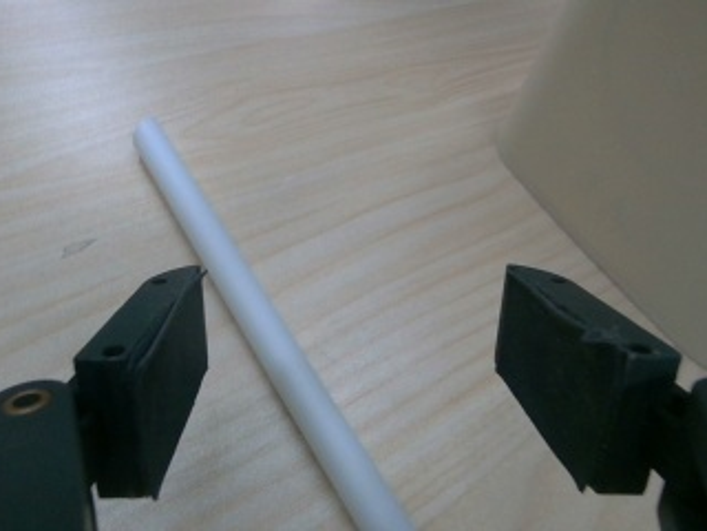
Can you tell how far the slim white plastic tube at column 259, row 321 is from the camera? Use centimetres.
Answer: 14.4
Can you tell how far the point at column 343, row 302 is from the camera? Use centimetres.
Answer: 16.2
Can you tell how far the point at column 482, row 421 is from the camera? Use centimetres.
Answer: 14.9
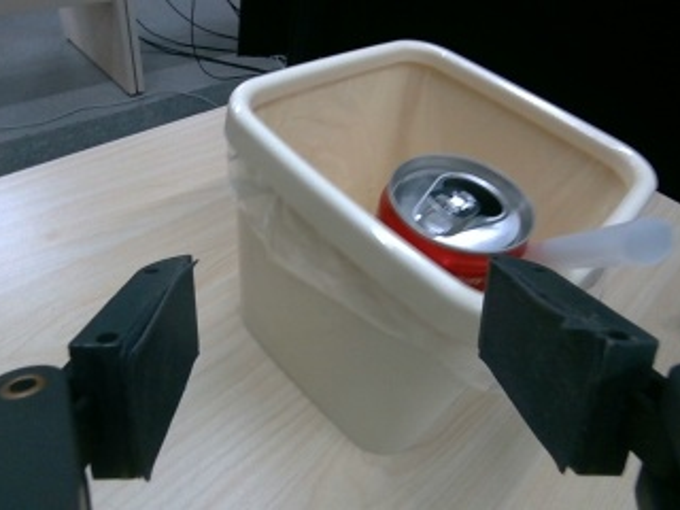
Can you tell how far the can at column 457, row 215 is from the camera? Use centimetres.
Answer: 16.9
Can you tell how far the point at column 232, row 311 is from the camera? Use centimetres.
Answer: 30.4
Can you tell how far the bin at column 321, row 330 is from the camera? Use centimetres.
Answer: 22.1
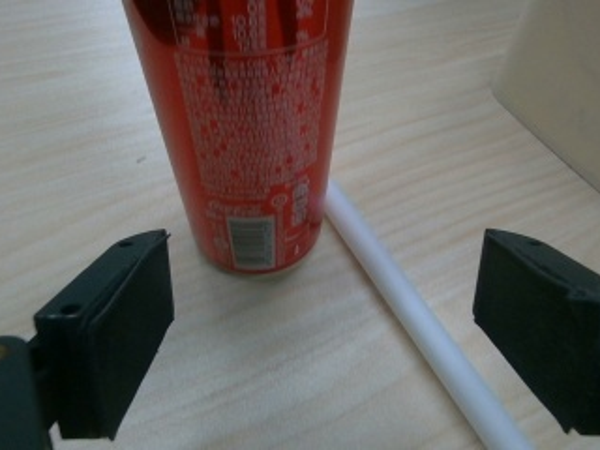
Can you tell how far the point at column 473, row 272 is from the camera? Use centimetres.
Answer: 17.3
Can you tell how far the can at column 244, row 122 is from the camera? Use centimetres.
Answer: 10.3
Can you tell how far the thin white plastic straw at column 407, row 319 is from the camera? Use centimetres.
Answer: 15.2
